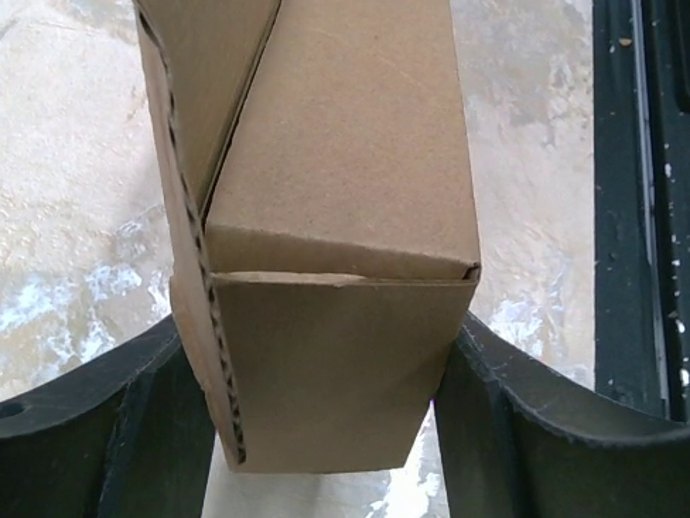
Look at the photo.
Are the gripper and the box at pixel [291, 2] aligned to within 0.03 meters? No.
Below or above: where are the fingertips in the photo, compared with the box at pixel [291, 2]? Below.
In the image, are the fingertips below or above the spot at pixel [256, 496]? Above.
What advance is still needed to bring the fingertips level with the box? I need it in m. 0.057 meters.
